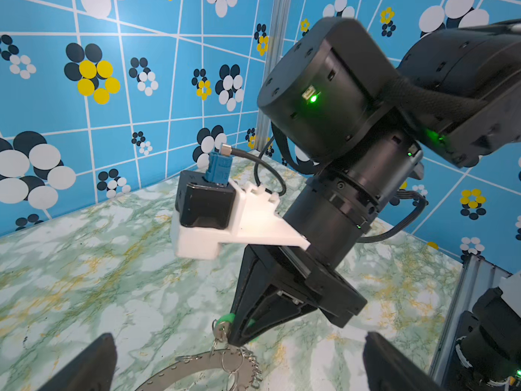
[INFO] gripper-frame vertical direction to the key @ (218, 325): down
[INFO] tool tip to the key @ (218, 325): 13.1 cm
